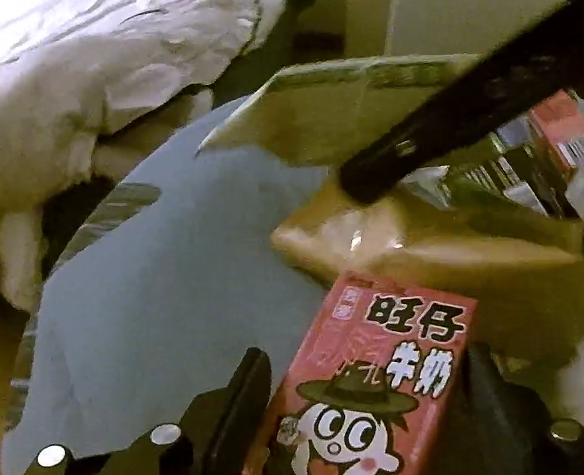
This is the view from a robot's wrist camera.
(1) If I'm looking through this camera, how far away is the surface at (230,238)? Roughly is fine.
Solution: 20 centimeters
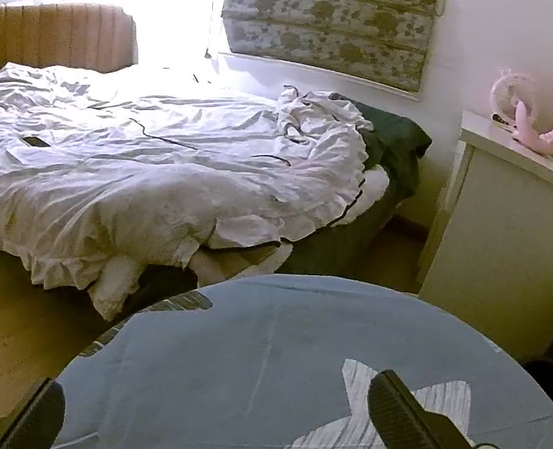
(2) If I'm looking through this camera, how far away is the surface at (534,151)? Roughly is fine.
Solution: 84 centimeters
